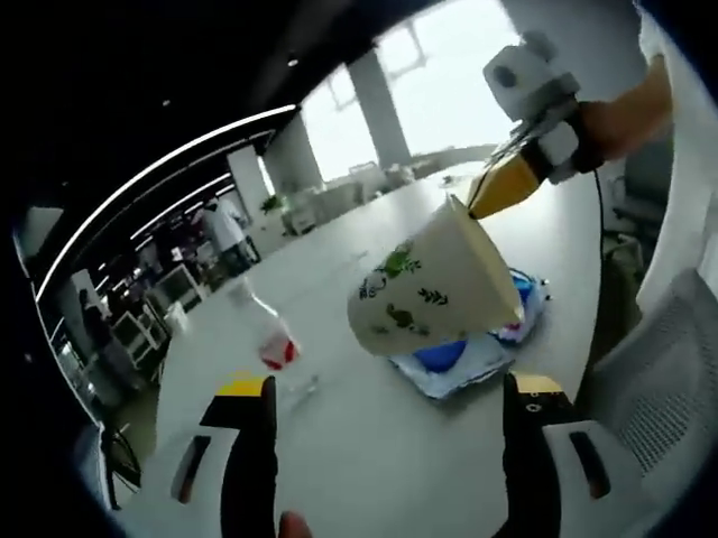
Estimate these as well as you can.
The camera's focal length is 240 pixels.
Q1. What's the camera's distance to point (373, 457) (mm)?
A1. About 193 millimetres.

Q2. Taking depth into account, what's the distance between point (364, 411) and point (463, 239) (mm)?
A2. About 241 millimetres.

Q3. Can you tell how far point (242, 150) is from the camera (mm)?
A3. About 4297 millimetres.

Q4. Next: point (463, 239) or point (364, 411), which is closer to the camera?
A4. Point (463, 239).

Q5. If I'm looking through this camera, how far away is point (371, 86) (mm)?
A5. About 2444 millimetres.

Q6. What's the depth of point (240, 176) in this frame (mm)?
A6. About 4405 millimetres.

